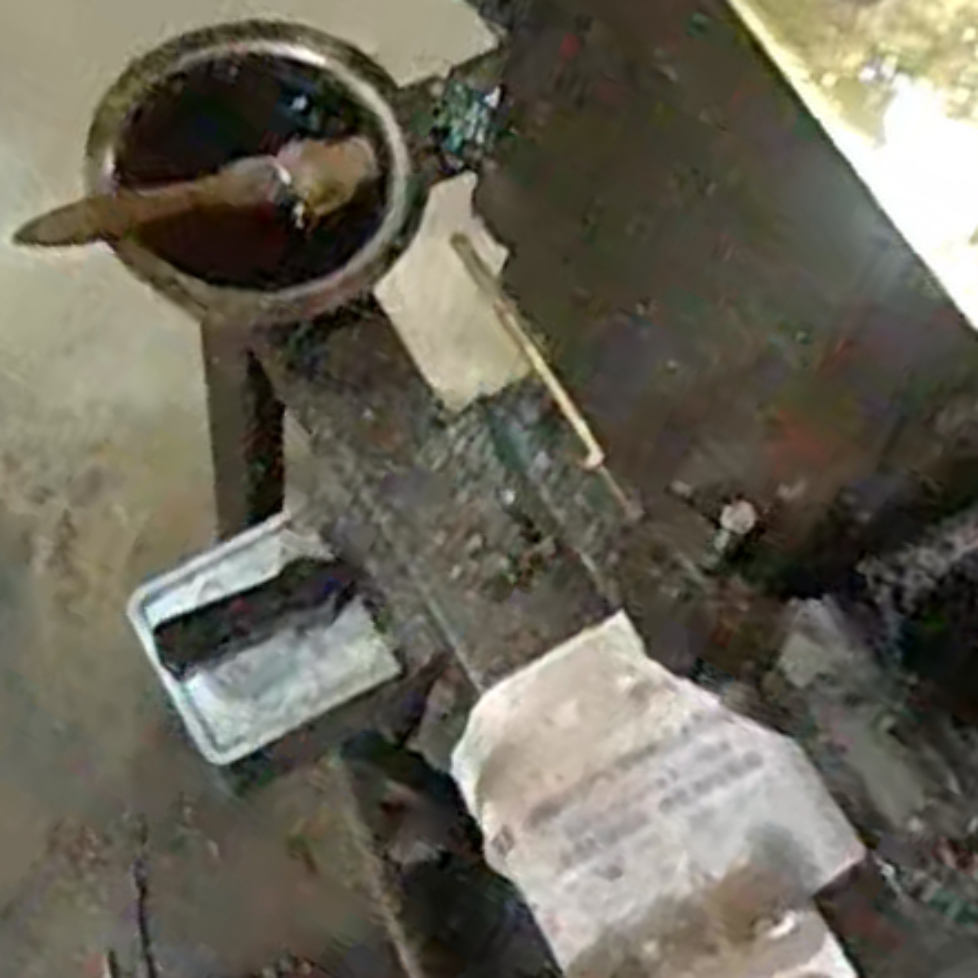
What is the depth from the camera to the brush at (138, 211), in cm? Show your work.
Opposite edges: (32, 218), (380, 178)
Physical span parallel to the image plane ≈ 14.1 cm
Span in pixels = √((380 − 32)² + (218 − 178)²) = 350 px
Focal length ≈ 1580 px
Depth = focal length × physical span / span in pixels = 1580 × 14.1 / 350 = 63.7 cm
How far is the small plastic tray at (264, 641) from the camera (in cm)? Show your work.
Opposite edges: (164, 694), (361, 584)
Physical span parallel to the image plane ≈ 9.8 cm
Span in pixels = √((361 − 164)² + (694 − 584)²) = 226 px
Depth = focal length × physical span / span in pixels = 1580 × 9.8 / 226 = 68.5 cm
